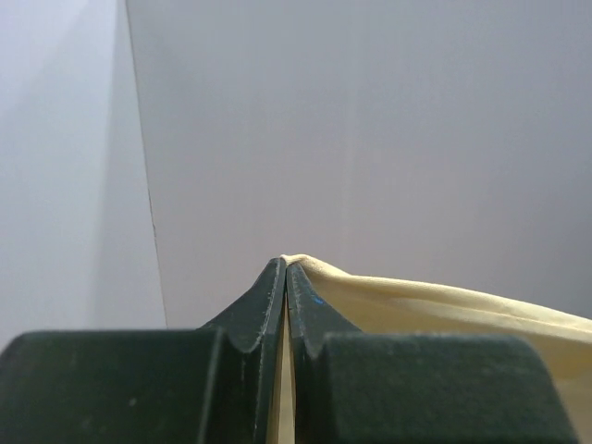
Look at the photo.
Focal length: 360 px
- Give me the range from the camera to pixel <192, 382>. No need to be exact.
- 3 centimetres
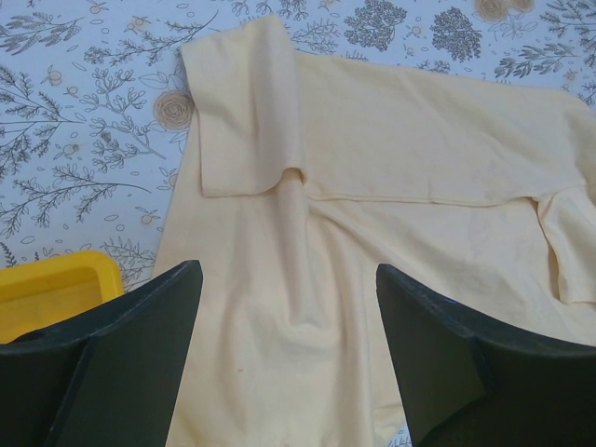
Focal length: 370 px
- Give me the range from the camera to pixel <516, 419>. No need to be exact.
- 6 centimetres
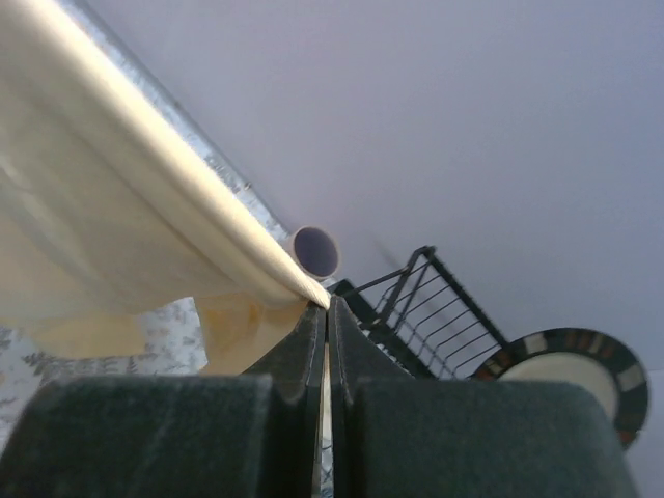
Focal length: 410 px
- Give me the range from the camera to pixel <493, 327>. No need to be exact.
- 58 centimetres
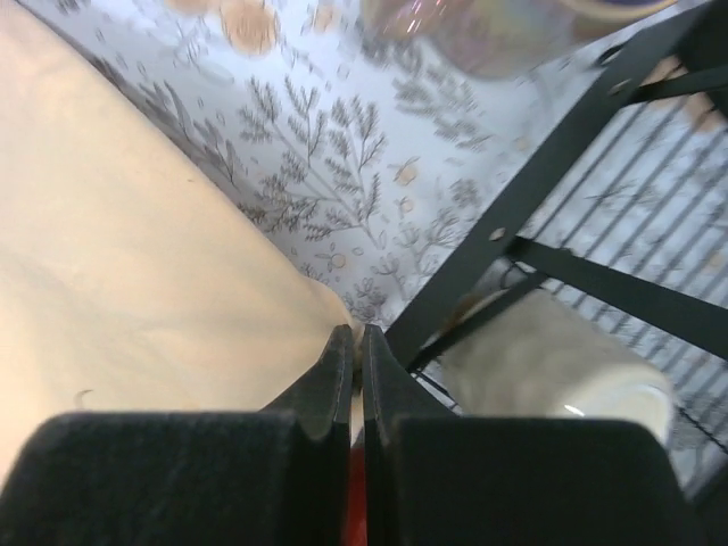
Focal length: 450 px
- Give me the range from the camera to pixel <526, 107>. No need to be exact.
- 28 centimetres
